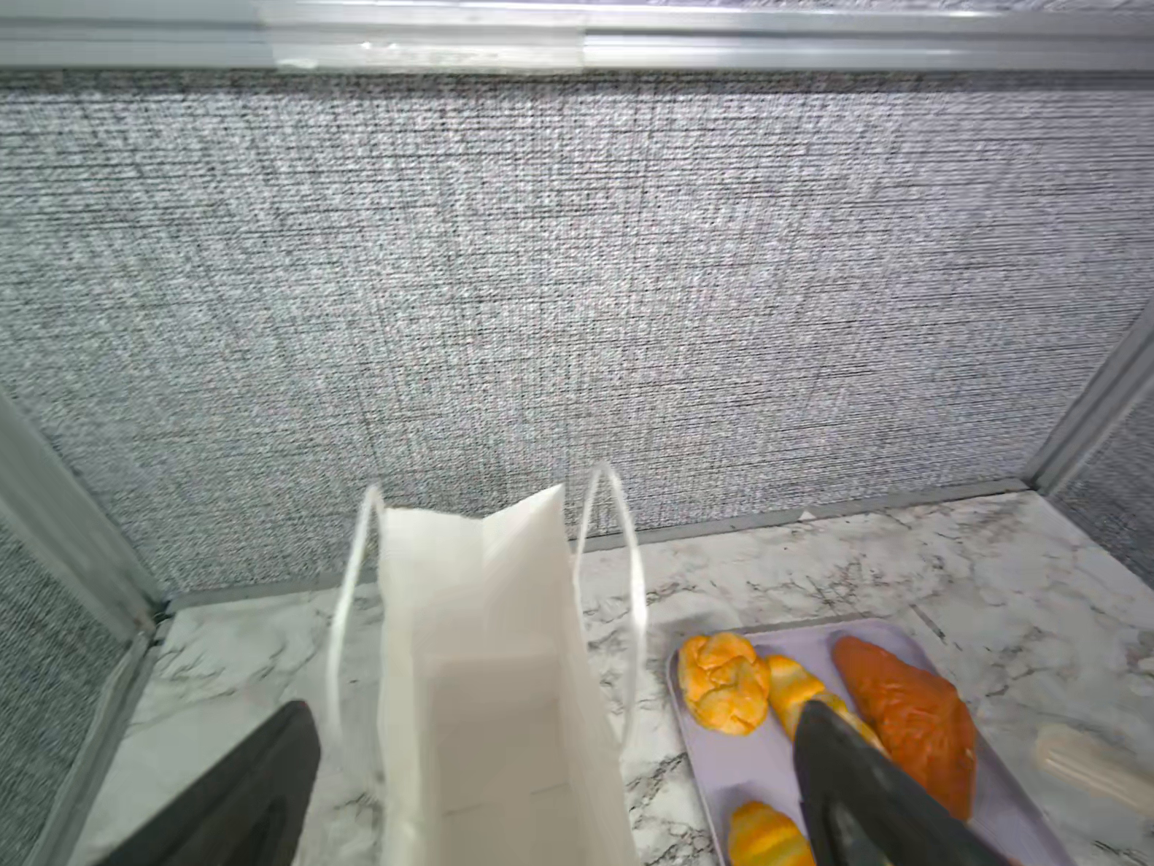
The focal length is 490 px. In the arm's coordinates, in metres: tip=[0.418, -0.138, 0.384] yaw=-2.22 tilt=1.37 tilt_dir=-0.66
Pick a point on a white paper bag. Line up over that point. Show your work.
White paper bag: pixel (502, 779)
Going straight down, the gripper lands: below the image
Gap right in the image ≈ -0.030 m
Gap up in the image ≈ 0.124 m
Image right, in the arm's axes = (cos(yaw), sin(yaw)) = (cos(-2.22), sin(-2.22)) = (-0.605, -0.797)
Image up, in the arm's axes = (-sin(yaw), cos(yaw)) = (0.797, -0.605)
Move = gap right × image right + gap up × image up = -0.030 × (-0.605, -0.797) + 0.124 × (0.797, -0.605) = (0.117, -0.051) m
Target = tip + move = (0.418, -0.138) + (0.117, -0.051) = (0.535, -0.189) m
Length of the move = √(0.117² + (-0.051)²) = 0.128 m
Lined up before moving (within 0.02 m)? 0.128 ≥ 0.02, so no
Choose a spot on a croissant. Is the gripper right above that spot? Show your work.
Croissant: pixel (721, 673)
Going straight down, the gripper lands: below the image
Gap right in the image ≈ 0.166 m
Gap up in the image ≈ 0.187 m
Image right, in the arm's axes = (cos(yaw), sin(yaw)) = (cos(-2.22), sin(-2.22)) = (-0.605, -0.797)
Image up, in the arm's axes = (-sin(yaw), cos(yaw)) = (0.797, -0.605)
Move = gap right × image right + gap up × image up = 0.166 × (-0.605, -0.797) + 0.187 × (0.797, -0.605) = (0.049, -0.245) m
Target = tip + move = (0.418, -0.138) + (0.049, -0.245) = (0.467, -0.383) m
Length of the move = √(0.049² + (-0.245)²) = 0.250 m
Lined up (within 0.02 m)? 0.250 ≥ 0.02, so no
